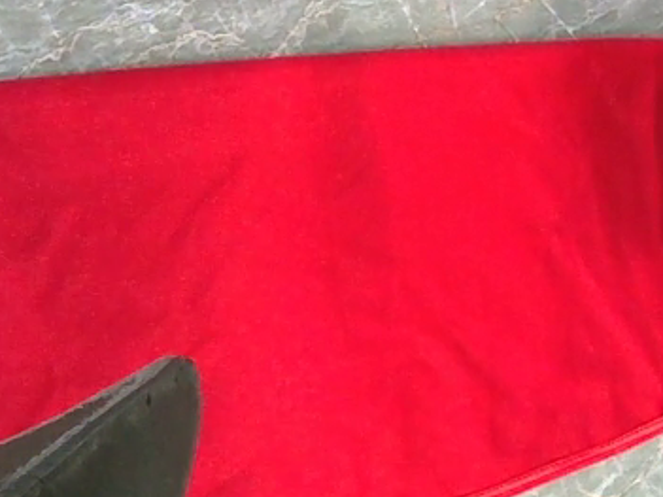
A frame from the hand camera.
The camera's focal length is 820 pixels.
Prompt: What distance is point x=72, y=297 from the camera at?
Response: 33.4 cm

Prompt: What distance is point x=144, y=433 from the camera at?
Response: 12.4 cm

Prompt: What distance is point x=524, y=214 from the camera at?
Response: 41.5 cm

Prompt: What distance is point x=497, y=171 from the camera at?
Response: 40.8 cm

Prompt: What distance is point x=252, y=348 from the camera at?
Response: 36.3 cm

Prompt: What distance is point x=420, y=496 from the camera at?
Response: 40.1 cm

